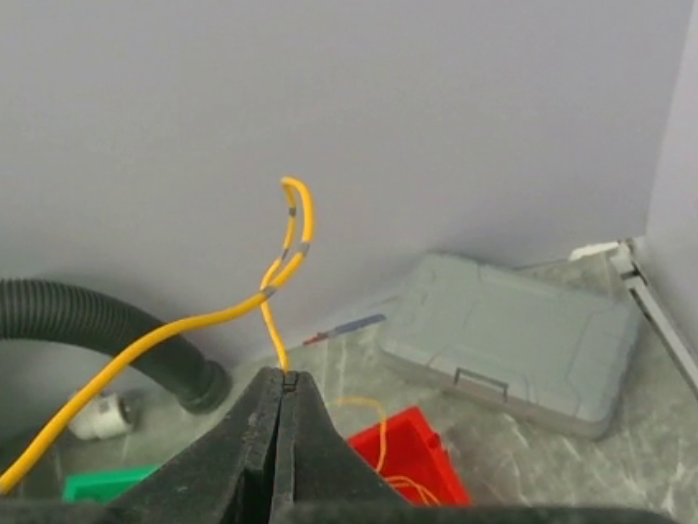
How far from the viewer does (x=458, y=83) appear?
517 mm

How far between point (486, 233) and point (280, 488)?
59.0 centimetres

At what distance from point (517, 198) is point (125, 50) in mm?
349

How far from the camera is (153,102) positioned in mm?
471

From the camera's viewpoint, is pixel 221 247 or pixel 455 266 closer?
pixel 221 247

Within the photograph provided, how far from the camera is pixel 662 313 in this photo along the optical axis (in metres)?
0.656

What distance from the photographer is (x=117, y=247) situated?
1.849 feet

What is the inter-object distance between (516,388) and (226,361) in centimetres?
27.9

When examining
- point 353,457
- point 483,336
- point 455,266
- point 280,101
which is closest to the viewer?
point 353,457

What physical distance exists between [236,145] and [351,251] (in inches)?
6.43

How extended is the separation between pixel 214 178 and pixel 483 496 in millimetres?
331

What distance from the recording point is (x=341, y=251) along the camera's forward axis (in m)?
0.631

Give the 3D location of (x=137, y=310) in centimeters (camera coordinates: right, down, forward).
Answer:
(-17.6, 4.0, 58.2)

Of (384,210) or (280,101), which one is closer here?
(280,101)

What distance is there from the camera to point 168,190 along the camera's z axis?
20.92 inches

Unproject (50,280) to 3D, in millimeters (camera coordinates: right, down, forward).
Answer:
(-227, 14, 528)

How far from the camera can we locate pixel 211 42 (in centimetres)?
44.8

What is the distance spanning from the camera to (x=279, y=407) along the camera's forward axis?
0.377 ft

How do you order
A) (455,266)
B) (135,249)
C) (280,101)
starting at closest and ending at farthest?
(280,101)
(135,249)
(455,266)

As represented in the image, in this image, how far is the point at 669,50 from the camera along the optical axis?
0.534 metres

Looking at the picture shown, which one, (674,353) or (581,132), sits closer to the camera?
(581,132)

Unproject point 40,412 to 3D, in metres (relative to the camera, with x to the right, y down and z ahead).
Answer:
(-0.309, 0.150, 0.690)

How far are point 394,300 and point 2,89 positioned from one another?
15.55 inches
